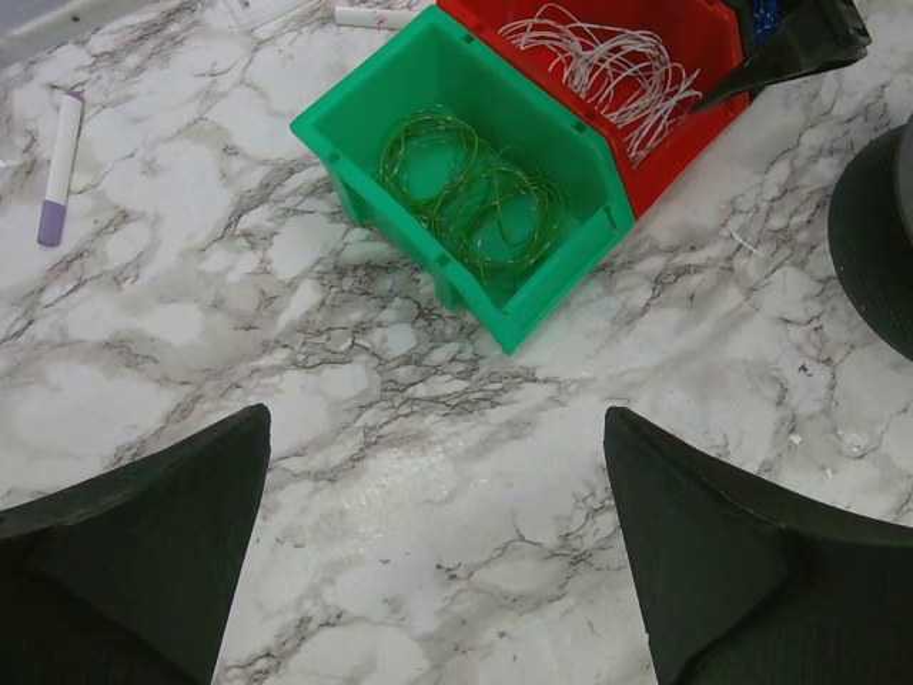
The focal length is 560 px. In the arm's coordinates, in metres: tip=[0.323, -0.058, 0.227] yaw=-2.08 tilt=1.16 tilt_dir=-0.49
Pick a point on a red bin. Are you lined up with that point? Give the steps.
Red bin: at (699, 29)
Going straight down, the gripper lands at: (461, 474)
Error right in the image ~ 0.155 m
Error up in the image ~ 0.271 m
Image right, in the arm's axes = (cos(yaw), sin(yaw)) = (cos(-2.08), sin(-2.08)) = (-0.487, -0.873)
Image up, in the arm's axes = (-sin(yaw), cos(yaw)) = (0.873, -0.487)
Move = error right * image right + error up * image up = 0.155 * (-0.487, -0.873) + 0.271 * (0.873, -0.487) = (0.161, -0.267) m
Goal = tip + move = (0.323, -0.058) + (0.161, -0.267) = (0.484, -0.325) m
Length of the move = sqrt(0.161**2 + (-0.267)**2) = 0.312 m
Lined up (within 0.02 m)? 0.312 >= 0.02, so no
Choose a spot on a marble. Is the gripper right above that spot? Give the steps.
Marble: at (438, 543)
Going straight down, the gripper lands at: (461, 474)
Error right in the image ~ -0.014 m
Error up in the image ~ -0.041 m
Image right, in the arm's axes = (cos(yaw), sin(yaw)) = (cos(-2.08), sin(-2.08)) = (-0.487, -0.873)
Image up, in the arm's axes = (-sin(yaw), cos(yaw)) = (0.873, -0.487)
Move = error right * image right + error up * image up = -0.014 * (-0.487, -0.873) + (-0.041) * (0.873, -0.487) = (-0.029, 0.032) m
Goal = tip + move = (0.323, -0.058) + (-0.029, 0.032) = (0.294, -0.026) m
Length of the move = sqrt((-0.029)**2 + 0.032**2) = 0.043 m
Lined up (within 0.02 m)? 0.043 >= 0.02, so no
